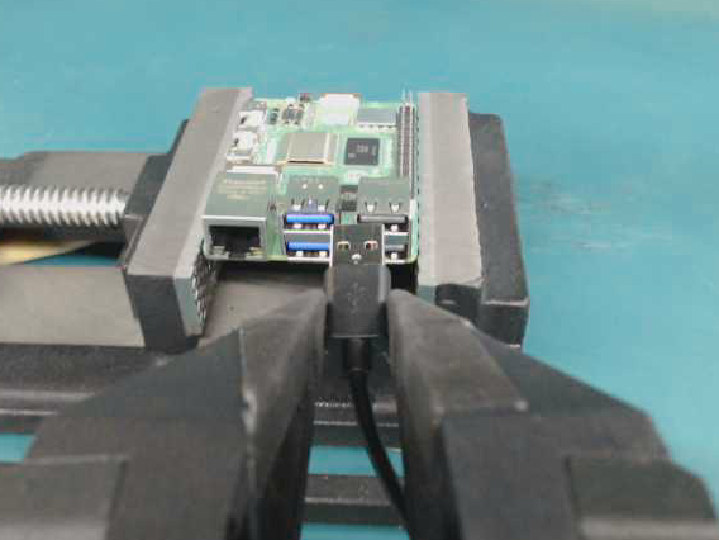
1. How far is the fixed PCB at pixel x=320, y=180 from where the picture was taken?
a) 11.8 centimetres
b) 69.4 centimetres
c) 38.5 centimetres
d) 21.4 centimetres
d) 21.4 centimetres
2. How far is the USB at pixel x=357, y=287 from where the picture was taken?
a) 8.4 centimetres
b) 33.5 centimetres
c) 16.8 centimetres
c) 16.8 centimetres
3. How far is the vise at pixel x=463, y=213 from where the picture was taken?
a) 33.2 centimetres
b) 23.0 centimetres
b) 23.0 centimetres
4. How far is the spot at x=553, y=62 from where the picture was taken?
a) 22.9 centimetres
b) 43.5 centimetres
b) 43.5 centimetres
